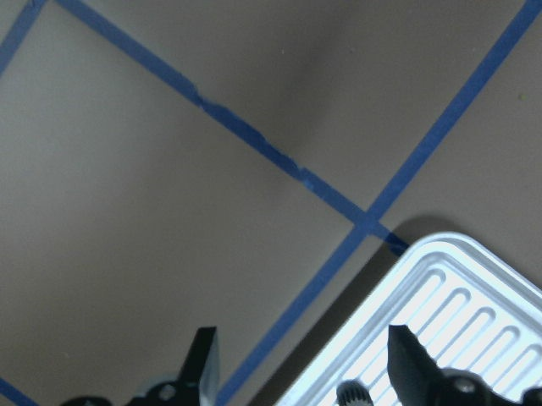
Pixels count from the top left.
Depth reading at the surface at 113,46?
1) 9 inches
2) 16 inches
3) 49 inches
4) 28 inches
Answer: 1
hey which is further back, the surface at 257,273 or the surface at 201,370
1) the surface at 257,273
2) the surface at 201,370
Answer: 1
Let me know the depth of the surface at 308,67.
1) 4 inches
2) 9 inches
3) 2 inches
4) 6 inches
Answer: 2
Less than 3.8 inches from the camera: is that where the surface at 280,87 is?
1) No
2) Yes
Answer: 1
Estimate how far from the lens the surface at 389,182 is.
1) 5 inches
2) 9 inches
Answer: 2
